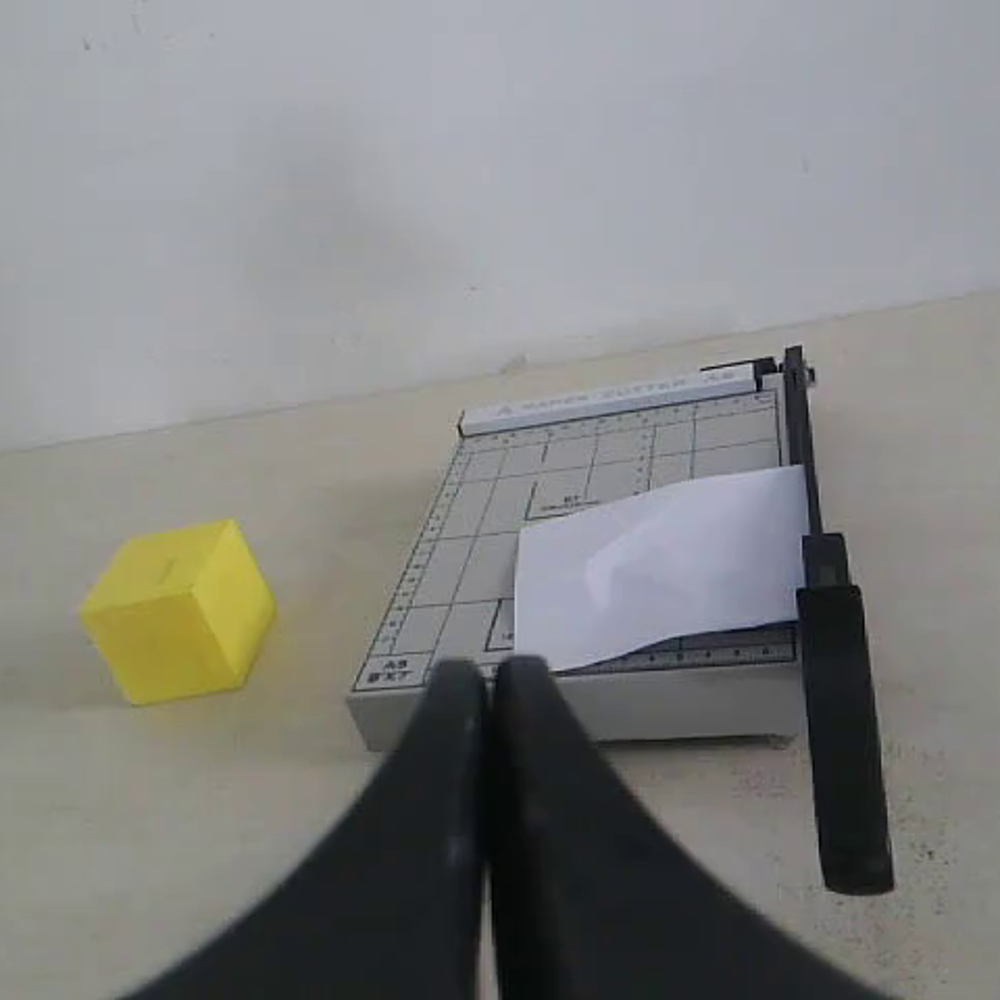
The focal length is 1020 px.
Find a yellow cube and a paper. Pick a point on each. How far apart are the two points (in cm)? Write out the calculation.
Yellow cube: pixel (180, 609), depth ≈ 47.7 cm
Paper: pixel (690, 557), depth ≈ 41.5 cm
Difference in the image plane ≈ 22.7 cm
Depth difference = 47.7 − 41.5 = 6.2 cm
Distance = √(difference in the image plane² + depth difference²) = √(22.7² + 6.2²) = 23.5 cm
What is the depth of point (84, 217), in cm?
73.6
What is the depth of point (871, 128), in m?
0.595
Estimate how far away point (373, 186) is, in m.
0.677
